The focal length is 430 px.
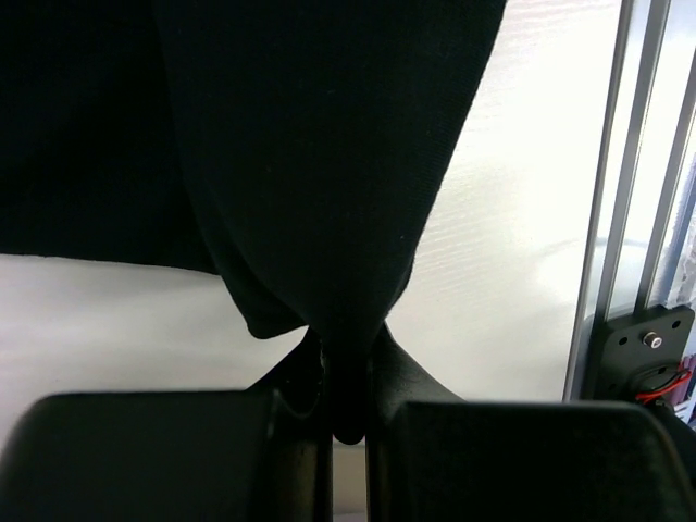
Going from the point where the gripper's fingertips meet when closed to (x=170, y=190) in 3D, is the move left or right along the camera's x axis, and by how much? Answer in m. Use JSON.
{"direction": "left", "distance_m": 0.068}

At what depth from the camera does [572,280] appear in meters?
0.246

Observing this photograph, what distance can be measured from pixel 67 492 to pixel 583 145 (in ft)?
0.764

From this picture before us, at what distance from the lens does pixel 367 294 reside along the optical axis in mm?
105

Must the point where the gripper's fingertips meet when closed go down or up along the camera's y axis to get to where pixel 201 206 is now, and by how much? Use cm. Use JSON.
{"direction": "up", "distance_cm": 4.0}

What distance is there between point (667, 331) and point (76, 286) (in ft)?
1.099

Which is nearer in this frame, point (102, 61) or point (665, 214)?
point (102, 61)

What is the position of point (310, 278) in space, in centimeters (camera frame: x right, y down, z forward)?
(-1.1, 0.4, 10.8)

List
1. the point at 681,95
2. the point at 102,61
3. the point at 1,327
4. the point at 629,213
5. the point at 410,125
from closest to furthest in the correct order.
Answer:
the point at 410,125, the point at 102,61, the point at 1,327, the point at 681,95, the point at 629,213

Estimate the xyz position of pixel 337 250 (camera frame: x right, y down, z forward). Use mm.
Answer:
(-4, -3, 107)

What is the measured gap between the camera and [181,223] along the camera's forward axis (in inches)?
6.68

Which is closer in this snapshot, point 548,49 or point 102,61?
point 102,61

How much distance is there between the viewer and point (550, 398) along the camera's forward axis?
11.54 inches

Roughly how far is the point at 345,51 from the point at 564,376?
0.262 metres

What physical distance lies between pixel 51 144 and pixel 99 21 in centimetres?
4.5

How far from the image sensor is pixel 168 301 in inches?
7.36

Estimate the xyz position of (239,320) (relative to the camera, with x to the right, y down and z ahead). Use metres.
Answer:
(-0.054, 0.027, 0.200)

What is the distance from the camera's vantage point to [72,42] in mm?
136

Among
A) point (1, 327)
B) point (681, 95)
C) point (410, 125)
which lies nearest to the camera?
point (410, 125)

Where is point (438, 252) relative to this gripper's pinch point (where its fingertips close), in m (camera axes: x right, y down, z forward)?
(0.044, -0.024, 0.063)

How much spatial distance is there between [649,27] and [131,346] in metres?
0.273

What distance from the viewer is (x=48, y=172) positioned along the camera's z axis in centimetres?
15.1

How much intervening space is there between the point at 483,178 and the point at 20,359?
0.724 ft

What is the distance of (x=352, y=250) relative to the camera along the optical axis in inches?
4.19

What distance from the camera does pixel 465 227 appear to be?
21.0 cm

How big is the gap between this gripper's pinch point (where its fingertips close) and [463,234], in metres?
0.090

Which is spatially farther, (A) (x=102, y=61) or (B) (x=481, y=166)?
(B) (x=481, y=166)
